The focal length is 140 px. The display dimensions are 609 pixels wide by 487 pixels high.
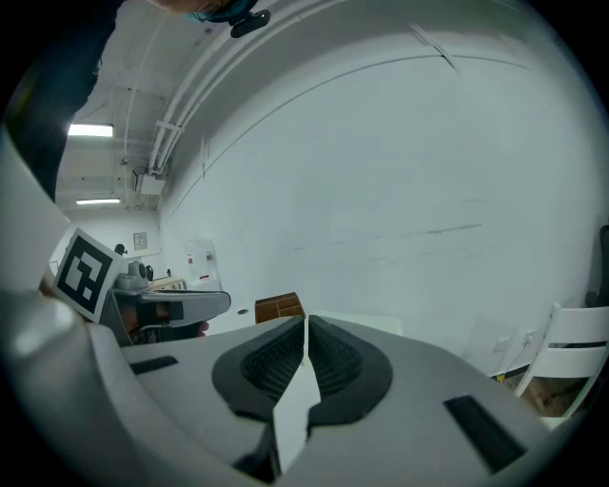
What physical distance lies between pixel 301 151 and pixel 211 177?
1.233 m

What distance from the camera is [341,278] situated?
777 mm

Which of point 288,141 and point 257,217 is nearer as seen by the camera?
point 288,141

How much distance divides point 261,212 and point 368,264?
811 millimetres

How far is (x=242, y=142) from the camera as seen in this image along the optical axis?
1099mm

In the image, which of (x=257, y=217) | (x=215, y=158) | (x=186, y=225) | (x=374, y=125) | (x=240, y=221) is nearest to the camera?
(x=374, y=125)

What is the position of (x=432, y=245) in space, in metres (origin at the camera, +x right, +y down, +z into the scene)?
(0.580, 0.011, 0.535)

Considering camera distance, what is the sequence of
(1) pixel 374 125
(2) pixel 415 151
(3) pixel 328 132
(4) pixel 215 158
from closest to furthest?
(2) pixel 415 151, (1) pixel 374 125, (3) pixel 328 132, (4) pixel 215 158

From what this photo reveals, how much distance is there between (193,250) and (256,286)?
89.9 centimetres

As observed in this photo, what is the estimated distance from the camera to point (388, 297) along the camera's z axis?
653 mm

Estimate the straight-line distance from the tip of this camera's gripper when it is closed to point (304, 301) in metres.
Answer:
0.877

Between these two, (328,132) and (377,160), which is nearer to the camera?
(377,160)

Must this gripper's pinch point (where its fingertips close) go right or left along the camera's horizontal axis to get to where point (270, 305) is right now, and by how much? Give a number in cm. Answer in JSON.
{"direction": "left", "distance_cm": 14.7}

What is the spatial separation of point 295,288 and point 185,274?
269.5cm

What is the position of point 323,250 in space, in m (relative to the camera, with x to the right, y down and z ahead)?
(0.098, 0.041, 0.816)

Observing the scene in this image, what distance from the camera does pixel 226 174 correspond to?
1242mm

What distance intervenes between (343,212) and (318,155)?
0.377m

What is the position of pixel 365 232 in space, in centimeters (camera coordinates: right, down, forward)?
(30.0, -5.5, 68.9)

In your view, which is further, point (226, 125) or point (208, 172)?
point (208, 172)

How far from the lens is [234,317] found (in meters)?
0.723

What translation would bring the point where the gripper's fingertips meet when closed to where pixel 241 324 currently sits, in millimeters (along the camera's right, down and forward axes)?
(-321, 359, 529)

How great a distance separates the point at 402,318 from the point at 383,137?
3.066 feet

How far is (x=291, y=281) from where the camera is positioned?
95.2cm

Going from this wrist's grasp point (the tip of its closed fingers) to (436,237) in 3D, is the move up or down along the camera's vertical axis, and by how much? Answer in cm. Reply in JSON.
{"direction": "up", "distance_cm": 8.2}

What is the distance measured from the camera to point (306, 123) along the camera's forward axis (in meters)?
0.775

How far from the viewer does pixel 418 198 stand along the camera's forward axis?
54.7cm

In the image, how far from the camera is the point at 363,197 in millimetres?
677
